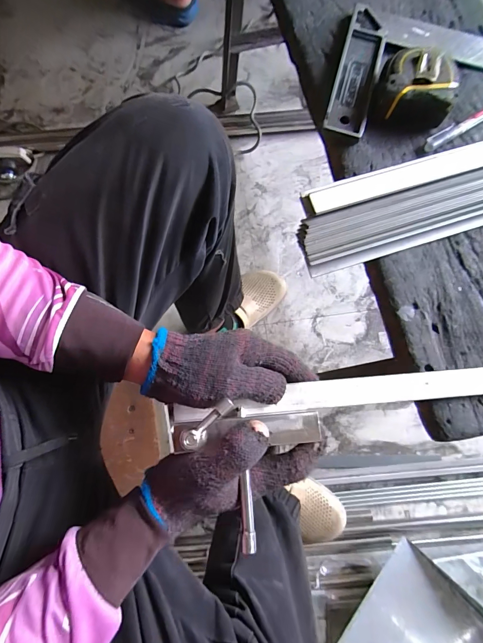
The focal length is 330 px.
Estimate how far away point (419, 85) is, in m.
0.343
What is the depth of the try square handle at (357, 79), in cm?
38.1
